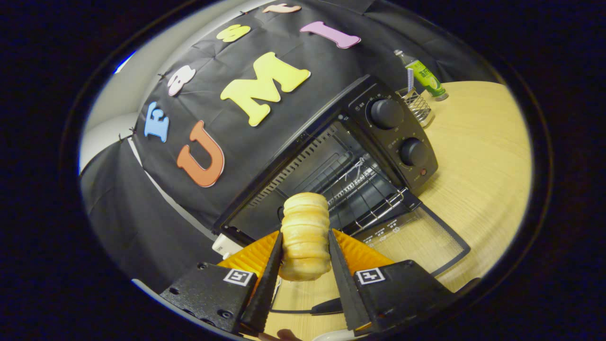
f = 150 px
Which sits further from the lens, the toaster oven @ column 331, row 156 or the ridged bread roll @ column 305, row 234? Answer in a sentence.
The toaster oven is the more distant one.
When you look at this picture and think about how far things are from the camera, which would you say is nearer, the spot at column 306, row 229 or the spot at column 427, row 217? Tell me briefly.
The spot at column 306, row 229, it seems.
Is the spot at column 191, row 197 or the spot at column 423, row 148 the nearer one? Answer in a sentence.
The spot at column 423, row 148 is in front.
Range to the spot at column 313, row 215? Tell me briefly.
Close to 5.6 inches.
Looking at this photo, what's the depth of the spot at column 364, row 126? Tell me briefly.
5.8 inches from the camera.
How far into the scene is the spot at column 219, row 177, counting from the camera? Answer in a sentence.
Its depth is about 25.5 inches.
